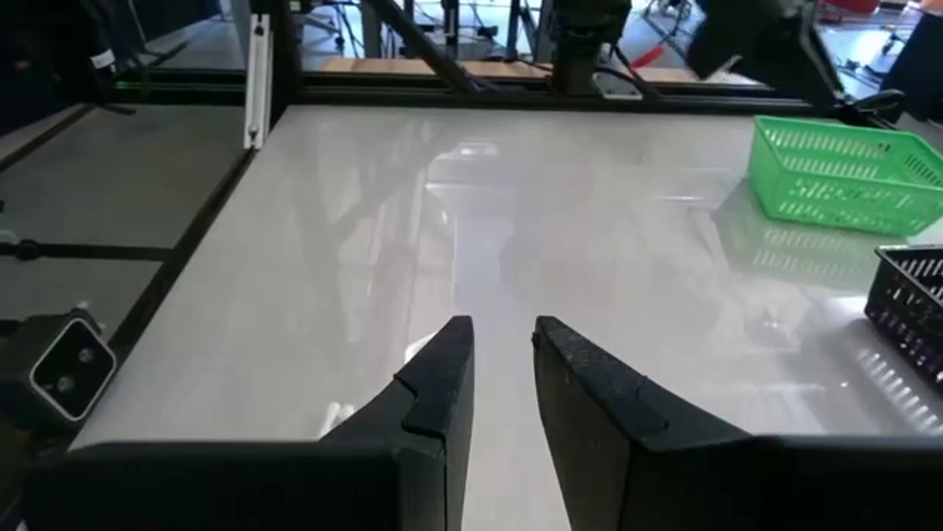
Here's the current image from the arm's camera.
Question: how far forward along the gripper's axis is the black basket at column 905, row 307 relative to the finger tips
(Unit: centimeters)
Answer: 18.2 centimeters.

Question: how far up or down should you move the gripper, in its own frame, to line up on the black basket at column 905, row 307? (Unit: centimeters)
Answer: 8.0 centimeters down.

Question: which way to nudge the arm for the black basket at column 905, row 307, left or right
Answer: Right.

